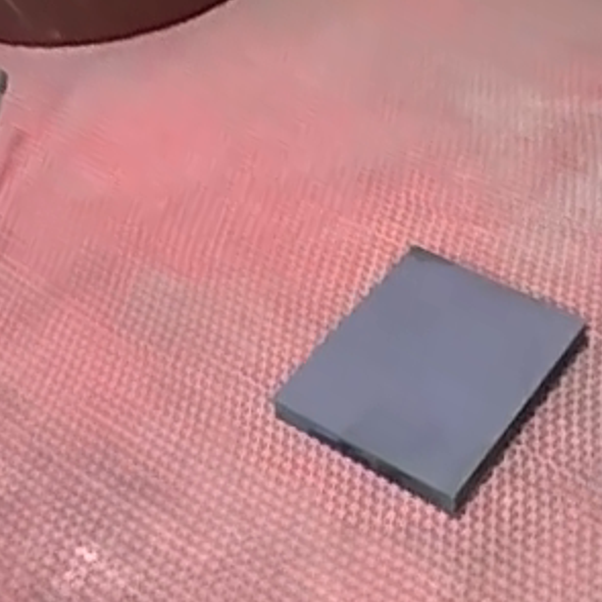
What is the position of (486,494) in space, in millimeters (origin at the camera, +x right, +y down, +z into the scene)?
(81, 84, 508)

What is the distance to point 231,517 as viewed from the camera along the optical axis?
0.518 meters

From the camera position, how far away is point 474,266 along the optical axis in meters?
0.599

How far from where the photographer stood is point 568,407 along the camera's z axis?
53.6cm

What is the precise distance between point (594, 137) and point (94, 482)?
343mm

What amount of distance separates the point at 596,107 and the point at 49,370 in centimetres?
35.2

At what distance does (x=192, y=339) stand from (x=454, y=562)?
0.595ft

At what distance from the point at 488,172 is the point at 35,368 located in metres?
0.269

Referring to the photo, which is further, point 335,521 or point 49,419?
point 49,419

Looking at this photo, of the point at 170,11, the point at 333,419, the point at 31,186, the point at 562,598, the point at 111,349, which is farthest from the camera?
the point at 170,11

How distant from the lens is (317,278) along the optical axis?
0.608 meters

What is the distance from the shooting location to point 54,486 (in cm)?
53.8

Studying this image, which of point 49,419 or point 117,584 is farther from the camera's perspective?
point 49,419

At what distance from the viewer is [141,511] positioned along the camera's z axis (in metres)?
0.523

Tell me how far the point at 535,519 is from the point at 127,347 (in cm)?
22.2

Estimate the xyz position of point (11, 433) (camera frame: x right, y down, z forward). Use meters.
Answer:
(-0.140, 0.064, 0.566)

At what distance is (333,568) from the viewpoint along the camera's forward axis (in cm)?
49.6

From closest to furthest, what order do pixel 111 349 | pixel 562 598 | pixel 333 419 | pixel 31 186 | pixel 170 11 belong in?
pixel 562 598
pixel 333 419
pixel 111 349
pixel 31 186
pixel 170 11

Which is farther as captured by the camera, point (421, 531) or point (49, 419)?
point (49, 419)

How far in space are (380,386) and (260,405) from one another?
2.64 inches

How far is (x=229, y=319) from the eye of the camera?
59.8 centimetres

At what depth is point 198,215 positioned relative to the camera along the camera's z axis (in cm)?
63.4

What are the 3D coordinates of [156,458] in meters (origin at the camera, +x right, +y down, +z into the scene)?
(-0.067, 0.072, 0.543)
